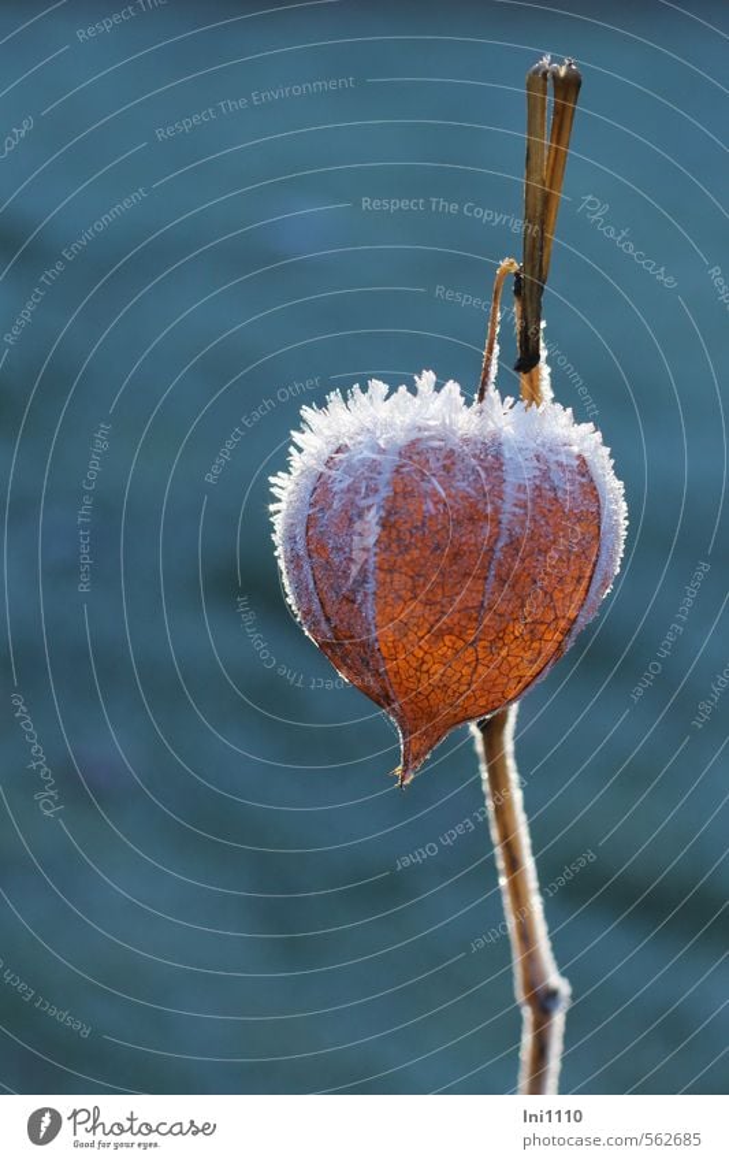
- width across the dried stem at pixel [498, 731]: 0.005m
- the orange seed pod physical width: 0.044m
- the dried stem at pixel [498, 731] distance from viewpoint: 0.307m
